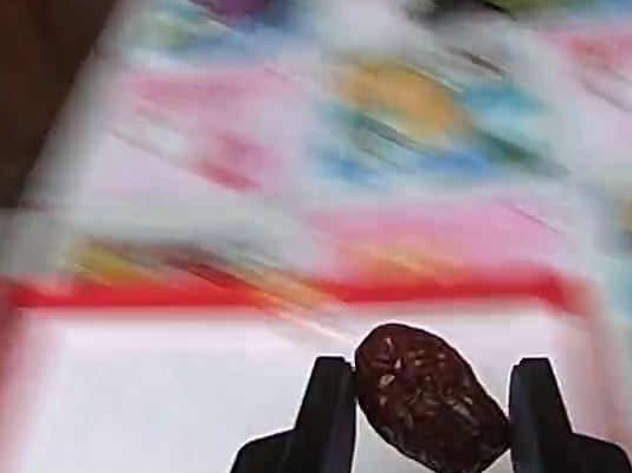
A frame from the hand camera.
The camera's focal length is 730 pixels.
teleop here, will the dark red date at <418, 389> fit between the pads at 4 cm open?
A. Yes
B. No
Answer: A
